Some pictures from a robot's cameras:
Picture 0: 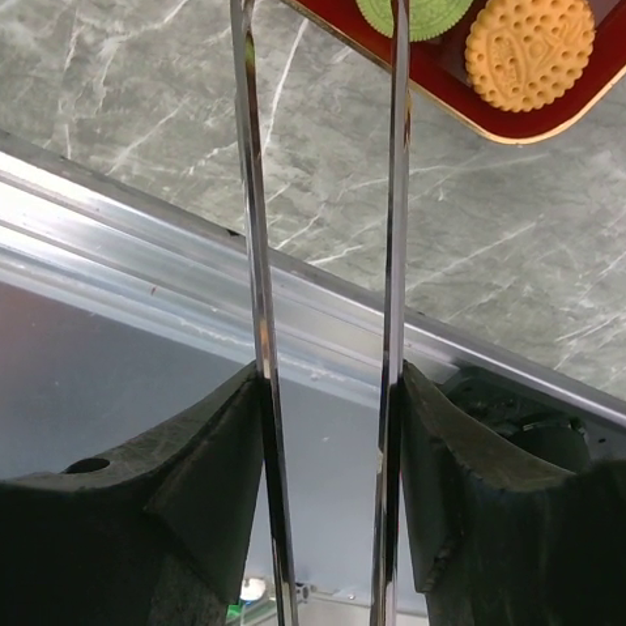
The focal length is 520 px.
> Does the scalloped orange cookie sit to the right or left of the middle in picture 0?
right
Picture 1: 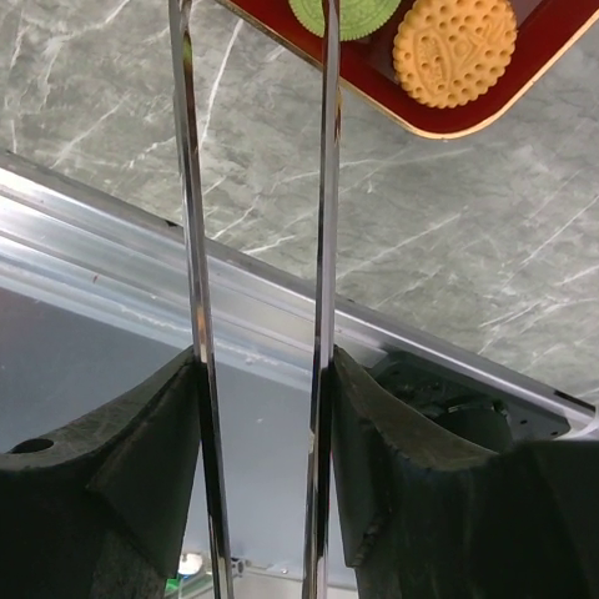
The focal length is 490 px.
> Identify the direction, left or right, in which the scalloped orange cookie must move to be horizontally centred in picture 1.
left
